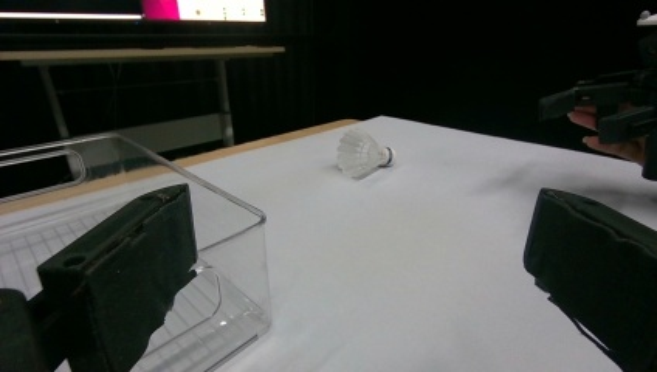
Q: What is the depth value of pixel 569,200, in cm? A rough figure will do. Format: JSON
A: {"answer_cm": 8}
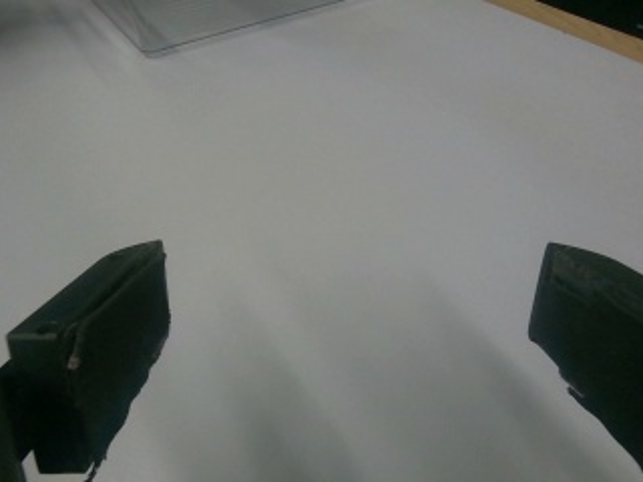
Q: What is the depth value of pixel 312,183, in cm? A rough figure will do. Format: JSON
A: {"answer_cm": 24}
